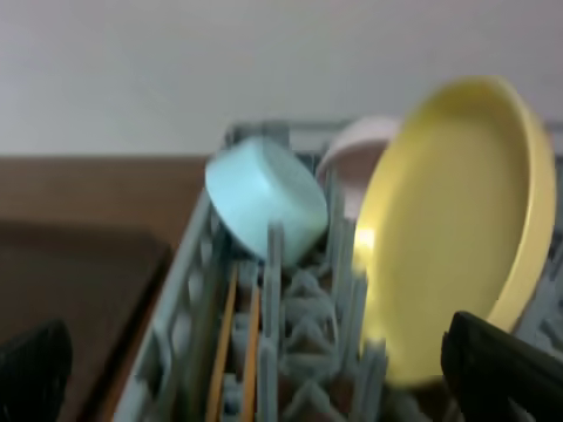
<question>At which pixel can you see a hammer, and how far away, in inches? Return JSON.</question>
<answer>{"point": null, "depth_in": null}</answer>
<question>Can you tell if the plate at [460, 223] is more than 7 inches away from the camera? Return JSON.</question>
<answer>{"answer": true}</answer>
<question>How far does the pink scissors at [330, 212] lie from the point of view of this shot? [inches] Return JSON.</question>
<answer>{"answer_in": null}</answer>
